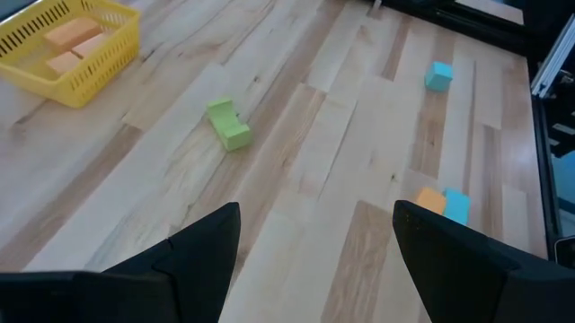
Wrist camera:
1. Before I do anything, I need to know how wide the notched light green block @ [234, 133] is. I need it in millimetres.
31 millimetres.
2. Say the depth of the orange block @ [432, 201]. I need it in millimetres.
322 millimetres.
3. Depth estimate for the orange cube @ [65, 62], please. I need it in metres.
0.345 metres.
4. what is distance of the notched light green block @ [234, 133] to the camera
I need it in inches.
13.1 inches.
